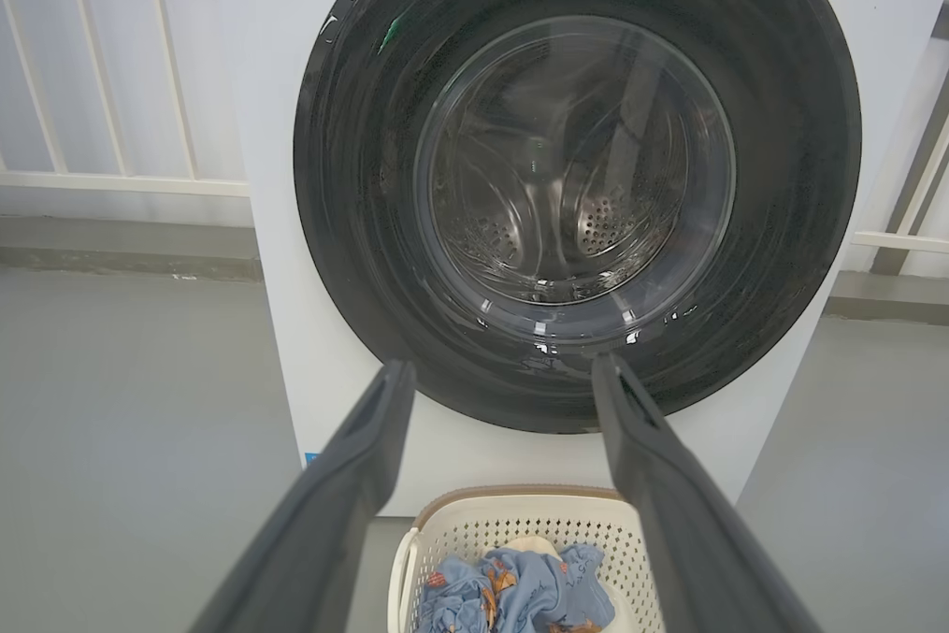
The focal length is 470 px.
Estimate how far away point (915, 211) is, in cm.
116.6
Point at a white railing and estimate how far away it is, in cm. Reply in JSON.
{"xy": [59, 182], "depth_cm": 105.7}
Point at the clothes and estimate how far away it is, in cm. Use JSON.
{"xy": [518, 598], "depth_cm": 41.8}
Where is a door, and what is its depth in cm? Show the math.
Location: (359, 196)
Opposite edges: (296, 198), (854, 198)
Size in pixels = 854 - 296 = 558 px
Actual size ≈ 44.7 cm
Depth = focal length · actual size / size in pixels = 470 · 44.7 / 558 = 37.7 cm
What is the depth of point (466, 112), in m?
0.395
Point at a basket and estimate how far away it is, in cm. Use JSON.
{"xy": [518, 524], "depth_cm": 52.3}
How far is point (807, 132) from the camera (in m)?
0.353
